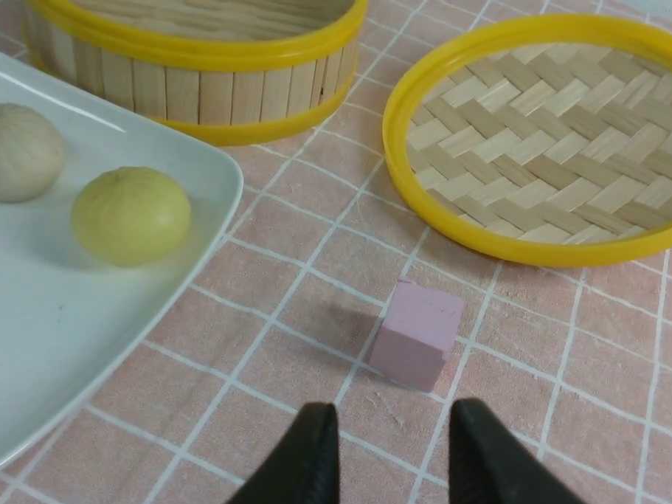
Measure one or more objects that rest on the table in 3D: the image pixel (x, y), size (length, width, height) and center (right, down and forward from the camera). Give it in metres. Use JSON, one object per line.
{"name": "pink cube", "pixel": [415, 339], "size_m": [0.035, 0.034, 0.034], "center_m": [0.038, 0.042, 0.322]}

